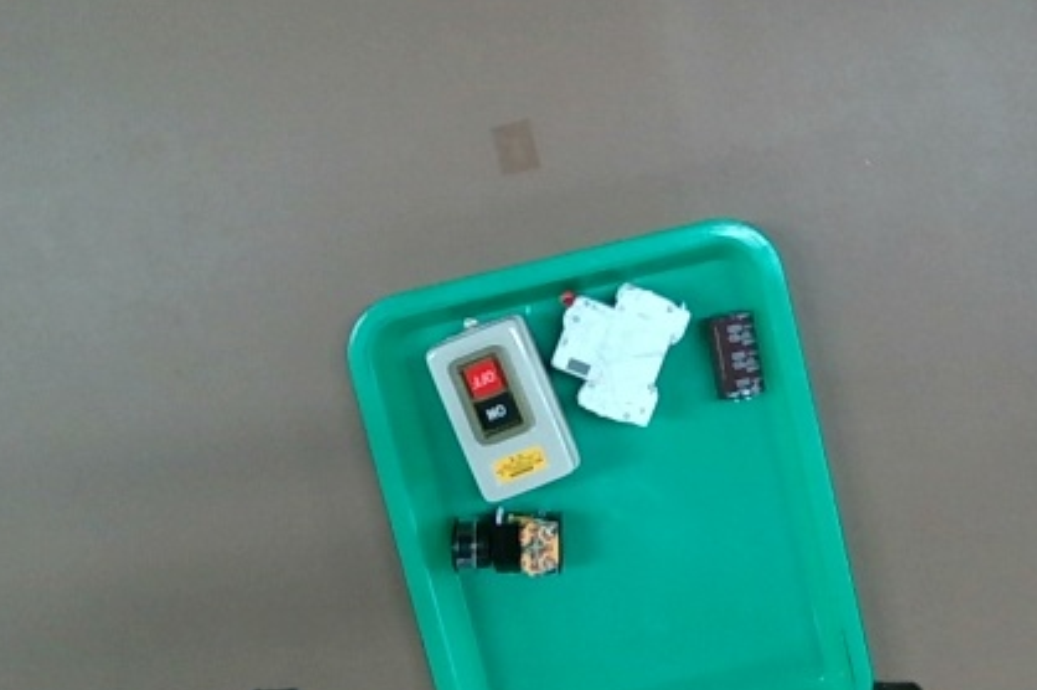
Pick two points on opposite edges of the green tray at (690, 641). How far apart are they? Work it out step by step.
Physical size ≈ 26.2 cm
Edges: (403, 568), (825, 467)
Size in pixels = √((825 − 403)² + (568 − 467)²) = 434 px
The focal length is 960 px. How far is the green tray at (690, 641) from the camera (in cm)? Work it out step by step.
Depth = focal length × physical size / size in pixels = 960 × 26.2 / 434 = 58.0 cm
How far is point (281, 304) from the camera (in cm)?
59.0
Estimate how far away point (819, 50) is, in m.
0.58
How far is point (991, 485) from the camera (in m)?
0.61
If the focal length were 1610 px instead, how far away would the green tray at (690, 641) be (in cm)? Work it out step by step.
Depth = focal length × physical size / size in pixels = 1610 × 26.2 / 434 = 97.2 cm
